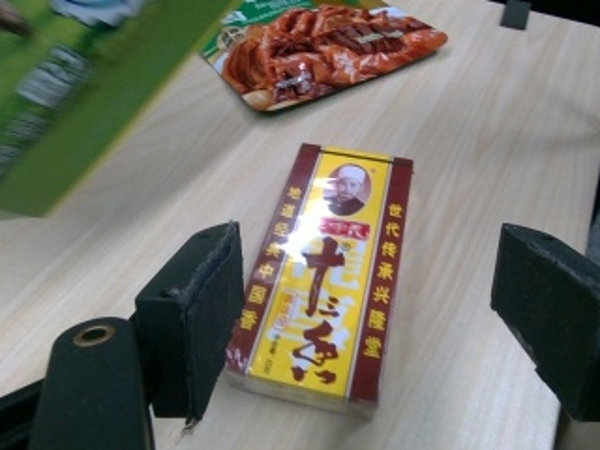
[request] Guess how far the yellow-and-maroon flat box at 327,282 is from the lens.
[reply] 16.3 centimeters
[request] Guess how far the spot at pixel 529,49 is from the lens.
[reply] 29.9 centimeters
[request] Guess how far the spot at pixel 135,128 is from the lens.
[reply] 26.2 centimeters
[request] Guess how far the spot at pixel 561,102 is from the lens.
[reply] 26.1 centimeters
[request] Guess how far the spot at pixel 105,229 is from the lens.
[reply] 21.6 centimeters
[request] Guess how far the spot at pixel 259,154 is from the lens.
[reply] 24.3 centimeters
